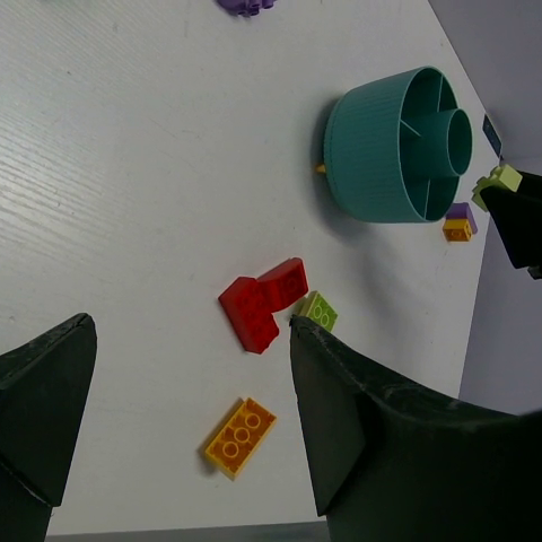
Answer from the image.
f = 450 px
Operator: If the image were rotated by four quarter turns, would the teal dish at (398,141) sit on the left or right?
Robot: right
Operator: Where would you grab the teal dish at (398,141), its left or right side, to pull it out toward the nearest side edge of the image?
Robot: right
